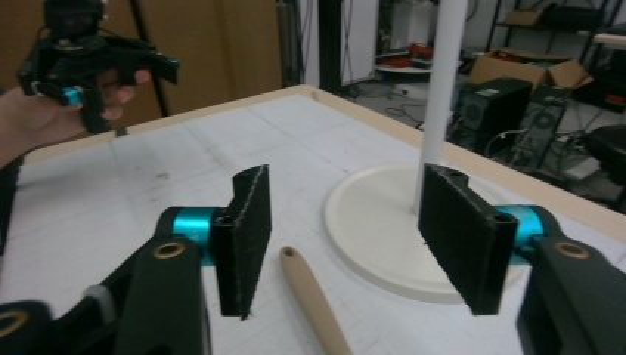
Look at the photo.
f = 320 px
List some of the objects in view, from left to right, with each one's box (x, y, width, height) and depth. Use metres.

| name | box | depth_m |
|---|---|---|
| wooden cabinet | [0, 0, 282, 127] | 1.869 |
| wooden handle | [281, 247, 70, 108] | 0.248 |
| white round base stand | [325, 164, 187, 139] | 0.332 |
| black computer tower | [449, 77, 83, 78] | 1.500 |
| cardboard box | [470, 49, 124, 41] | 2.031 |
| cardboard box | [505, 10, 37, 17] | 2.404 |
| black computer tower | [511, 86, 60, 81] | 1.431 |
| black office chair | [585, 124, 41, 89] | 0.903 |

